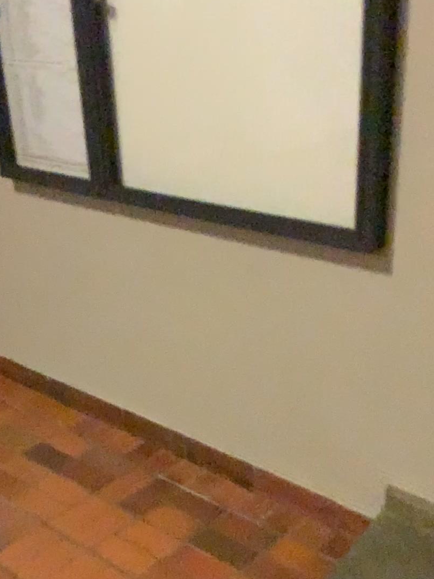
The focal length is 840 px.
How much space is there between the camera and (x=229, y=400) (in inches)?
103

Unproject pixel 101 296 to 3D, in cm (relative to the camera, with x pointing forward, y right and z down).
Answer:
(289, -40, 2)

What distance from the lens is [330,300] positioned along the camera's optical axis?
7.34 ft

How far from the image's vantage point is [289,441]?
8.13 ft

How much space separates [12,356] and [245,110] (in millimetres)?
1650

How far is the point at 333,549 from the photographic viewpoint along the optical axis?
237 centimetres

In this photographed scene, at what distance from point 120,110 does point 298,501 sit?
1.28m

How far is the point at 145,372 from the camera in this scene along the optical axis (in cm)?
285

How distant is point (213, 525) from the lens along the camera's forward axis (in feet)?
8.15

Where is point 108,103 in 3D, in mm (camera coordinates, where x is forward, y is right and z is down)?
(2533, -320, -547)

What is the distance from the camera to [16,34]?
9.05ft

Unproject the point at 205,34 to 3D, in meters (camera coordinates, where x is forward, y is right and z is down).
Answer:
(2.25, -0.03, -0.65)

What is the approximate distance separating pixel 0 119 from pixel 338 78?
139cm

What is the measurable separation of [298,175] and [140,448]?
1197 mm

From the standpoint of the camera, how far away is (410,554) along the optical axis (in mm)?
2105

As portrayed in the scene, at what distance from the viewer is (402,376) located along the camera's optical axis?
2.15m
